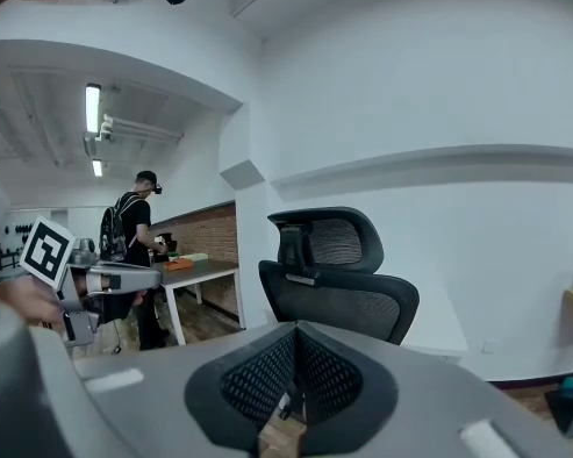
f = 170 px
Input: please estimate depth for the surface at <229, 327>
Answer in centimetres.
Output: 190.8 centimetres
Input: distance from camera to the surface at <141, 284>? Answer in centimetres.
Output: 19.9 centimetres
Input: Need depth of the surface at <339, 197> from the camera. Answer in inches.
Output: 44.4 inches
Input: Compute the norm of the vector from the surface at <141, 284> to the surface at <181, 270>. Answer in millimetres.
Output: 1818 millimetres
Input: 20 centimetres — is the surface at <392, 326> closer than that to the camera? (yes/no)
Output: no
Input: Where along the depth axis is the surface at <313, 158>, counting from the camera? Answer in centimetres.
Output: 108.2 centimetres
